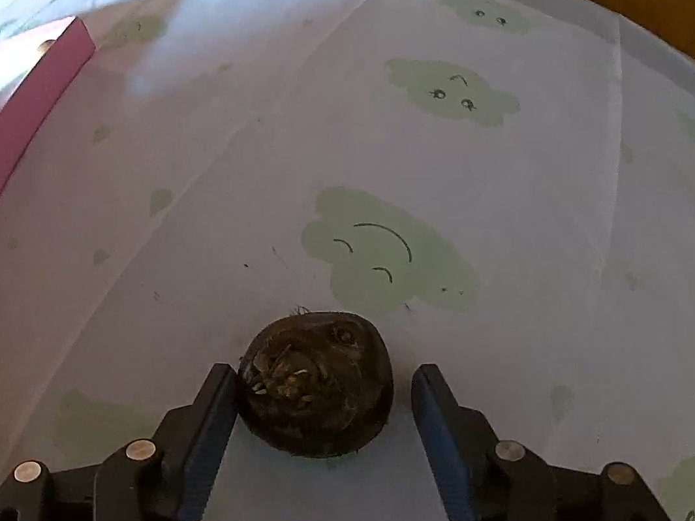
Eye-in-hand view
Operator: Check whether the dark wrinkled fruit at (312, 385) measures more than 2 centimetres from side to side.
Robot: Yes.
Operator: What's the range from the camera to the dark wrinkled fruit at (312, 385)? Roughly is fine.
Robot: 0.10 metres.
